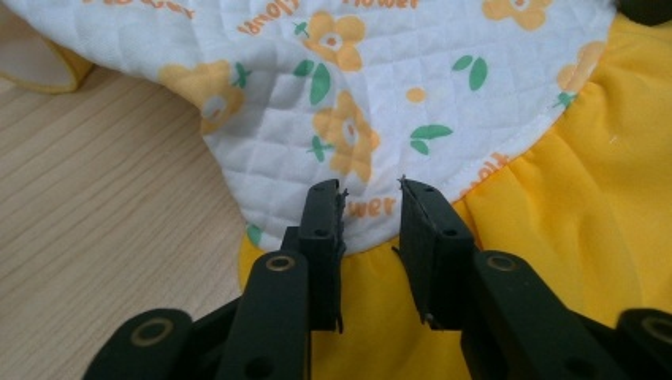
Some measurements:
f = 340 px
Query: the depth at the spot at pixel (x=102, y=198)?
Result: Approx. 0.120 metres
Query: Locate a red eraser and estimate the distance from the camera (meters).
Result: Not visible
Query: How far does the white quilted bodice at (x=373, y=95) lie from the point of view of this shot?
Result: Approx. 0.128 metres
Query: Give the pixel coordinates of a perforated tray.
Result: Not in the image
